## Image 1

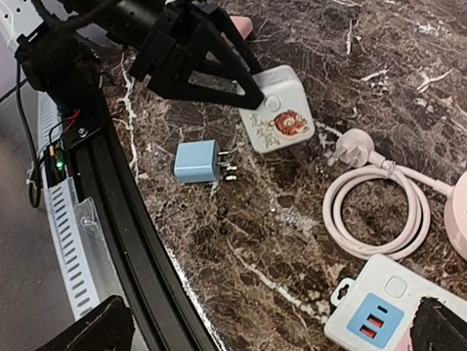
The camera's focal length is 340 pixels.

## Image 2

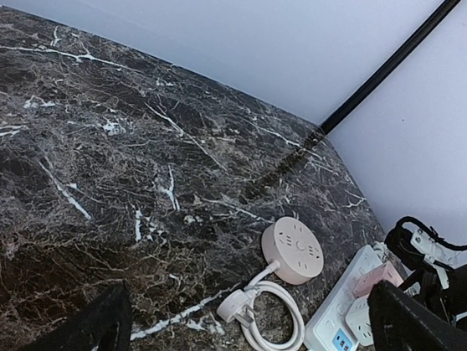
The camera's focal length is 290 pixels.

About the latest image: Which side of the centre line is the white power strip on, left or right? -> right
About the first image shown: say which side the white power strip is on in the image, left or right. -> right
